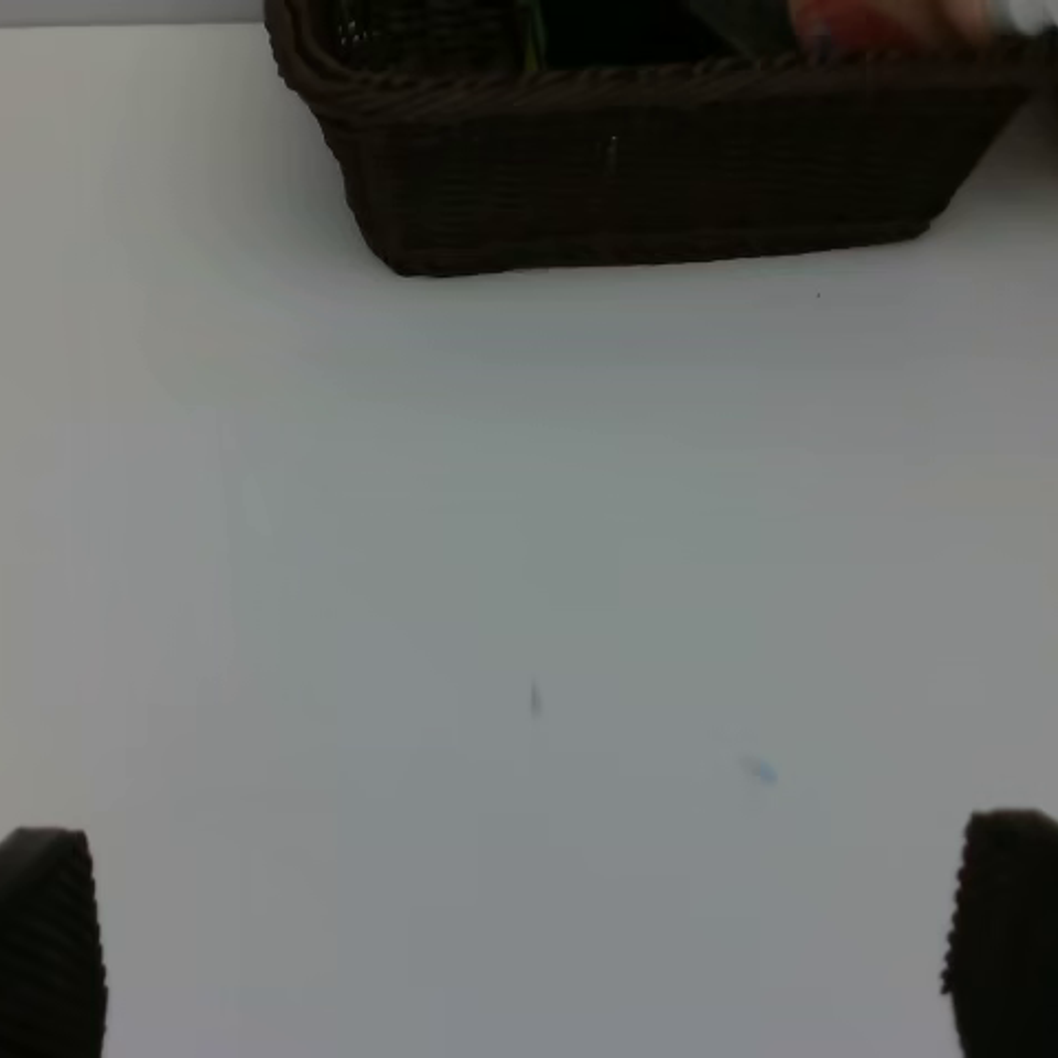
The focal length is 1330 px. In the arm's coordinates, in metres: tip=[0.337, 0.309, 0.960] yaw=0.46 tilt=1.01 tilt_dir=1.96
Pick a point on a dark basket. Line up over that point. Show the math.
Dark basket: at (655, 166)
Spot straight below the gripper: below the picture
Offset right in the picture ≈ 0.082 m
Offset up in the picture ≈ 0.344 m
Picture right, in the arm's axes = (cos(yaw), sin(yaw)) = (cos(0.46), sin(0.46)) = (0.896, 0.444)
Picture up, in the arm's axes = (-sin(yaw), cos(yaw)) = (-0.444, 0.896)
Move = offset right * picture right + offset up * picture up = 0.082 * (0.896, 0.444) + 0.344 * (-0.444, 0.896) = (-0.079, 0.345) m
New position = tip + move = (0.337, 0.309) + (-0.079, 0.345) = (0.258, 0.654) m
Distance to move = sqrt((-0.079)^2 + 0.345^2) = 0.354 m
Lined up already (within 0.02 m)? 0.354 >= 0.02, so no
